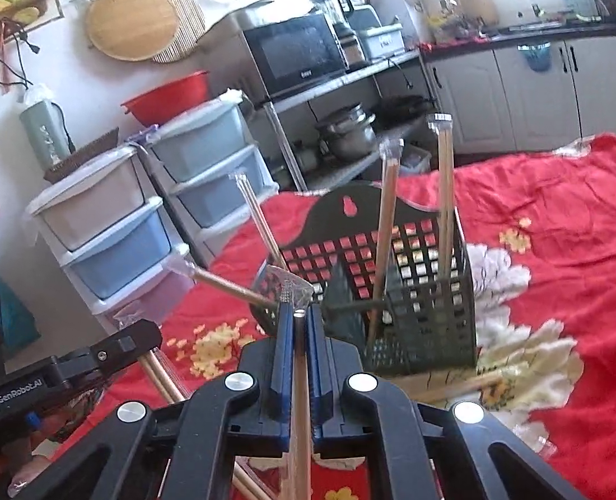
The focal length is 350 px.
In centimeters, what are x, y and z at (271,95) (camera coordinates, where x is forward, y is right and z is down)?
(105.8, -11.8, -51.1)

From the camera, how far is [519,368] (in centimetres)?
23.2

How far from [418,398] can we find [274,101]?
3.412 feet

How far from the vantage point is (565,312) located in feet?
0.810

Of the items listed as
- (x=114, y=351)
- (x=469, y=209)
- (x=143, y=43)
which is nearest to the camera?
(x=114, y=351)

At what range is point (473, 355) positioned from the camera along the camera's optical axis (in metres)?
0.256

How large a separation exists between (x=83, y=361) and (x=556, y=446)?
304 mm

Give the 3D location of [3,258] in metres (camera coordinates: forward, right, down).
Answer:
(0.809, -1.009, 0.048)

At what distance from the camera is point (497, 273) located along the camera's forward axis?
0.335 meters

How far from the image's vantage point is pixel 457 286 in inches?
8.77

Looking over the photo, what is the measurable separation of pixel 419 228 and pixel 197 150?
32.03 inches

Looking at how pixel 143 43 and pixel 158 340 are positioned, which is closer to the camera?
pixel 158 340

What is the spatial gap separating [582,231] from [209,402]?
0.424 m

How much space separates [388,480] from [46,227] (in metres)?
0.991

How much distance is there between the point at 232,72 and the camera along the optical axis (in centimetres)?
109.6

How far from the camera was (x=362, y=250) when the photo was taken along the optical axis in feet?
1.022

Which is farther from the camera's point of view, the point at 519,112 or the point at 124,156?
the point at 519,112

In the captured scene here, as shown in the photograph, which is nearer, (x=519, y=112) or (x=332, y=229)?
(x=332, y=229)

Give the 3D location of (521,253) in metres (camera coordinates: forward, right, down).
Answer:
(0.342, 0.246, 0.007)

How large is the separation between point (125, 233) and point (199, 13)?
101.8 cm

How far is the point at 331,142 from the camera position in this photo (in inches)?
55.21

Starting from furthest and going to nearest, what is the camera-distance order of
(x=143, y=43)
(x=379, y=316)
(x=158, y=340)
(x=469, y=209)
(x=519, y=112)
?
(x=519, y=112)
(x=143, y=43)
(x=469, y=209)
(x=379, y=316)
(x=158, y=340)

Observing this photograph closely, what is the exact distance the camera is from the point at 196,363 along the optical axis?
1.363 feet
